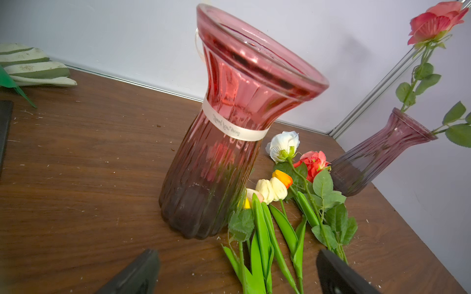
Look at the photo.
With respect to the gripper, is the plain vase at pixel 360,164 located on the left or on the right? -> right
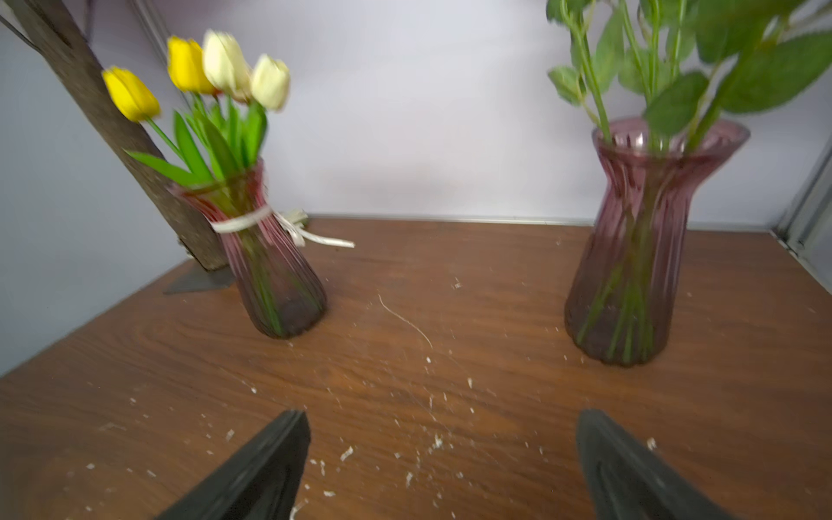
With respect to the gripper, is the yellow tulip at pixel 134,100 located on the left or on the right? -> left
